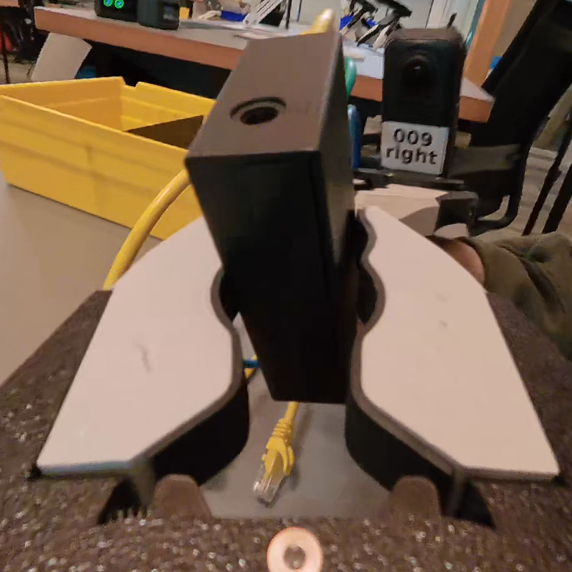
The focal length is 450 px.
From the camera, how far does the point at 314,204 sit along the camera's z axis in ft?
0.282

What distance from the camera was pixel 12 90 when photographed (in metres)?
0.483

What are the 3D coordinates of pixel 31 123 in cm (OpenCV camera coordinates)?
(-25.1, -16.3, 44.5)

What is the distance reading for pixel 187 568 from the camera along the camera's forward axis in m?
0.051

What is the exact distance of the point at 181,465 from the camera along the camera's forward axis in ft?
0.228

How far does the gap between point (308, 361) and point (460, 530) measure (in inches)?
2.73

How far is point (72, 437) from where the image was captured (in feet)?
0.223

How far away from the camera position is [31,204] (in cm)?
48.1

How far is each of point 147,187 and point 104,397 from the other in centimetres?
38.5

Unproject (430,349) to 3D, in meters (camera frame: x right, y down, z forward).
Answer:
(0.026, 0.011, 0.080)

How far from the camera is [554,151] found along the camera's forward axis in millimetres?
4722

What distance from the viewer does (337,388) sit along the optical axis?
12.9 cm

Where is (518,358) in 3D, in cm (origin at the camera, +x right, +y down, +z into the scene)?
(4.0, 1.2, 7.8)

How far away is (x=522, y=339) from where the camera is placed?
0.268 feet
